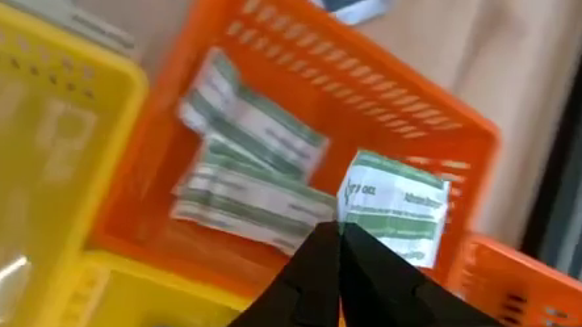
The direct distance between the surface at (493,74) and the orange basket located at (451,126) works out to 9.0 cm.
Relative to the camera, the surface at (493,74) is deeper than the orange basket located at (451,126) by 6.2 cm.
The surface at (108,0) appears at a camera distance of 19.1 cm.
